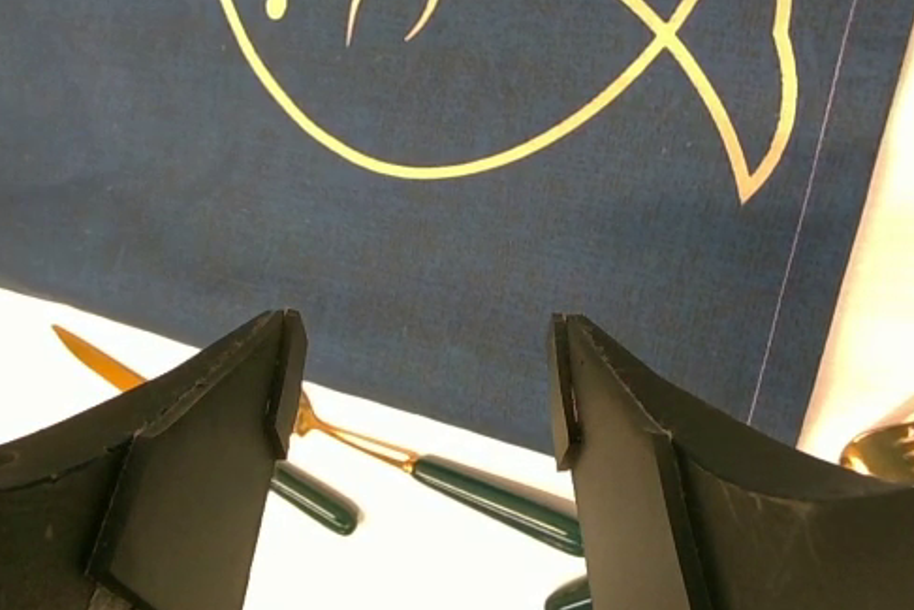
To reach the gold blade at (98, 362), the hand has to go left.
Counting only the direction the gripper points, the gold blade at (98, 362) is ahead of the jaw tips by 116 mm.
